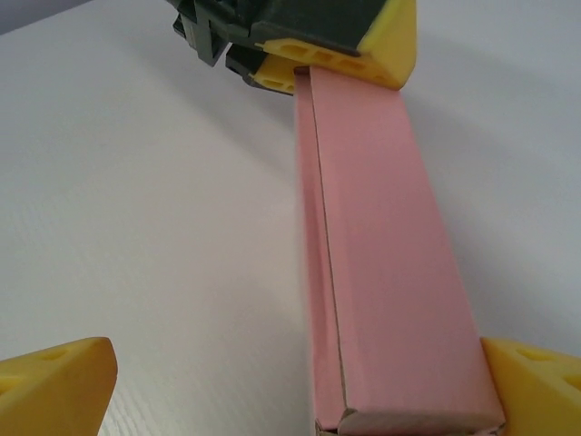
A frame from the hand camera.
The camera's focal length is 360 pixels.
At what distance from the camera does the point at column 472, row 80 appear?
About 31.0 cm from the camera.

what is distance of the point at column 505, row 51 to the camera
33.1 cm.

distance camera the point at column 552, row 319
Estimated at 17.9 cm.

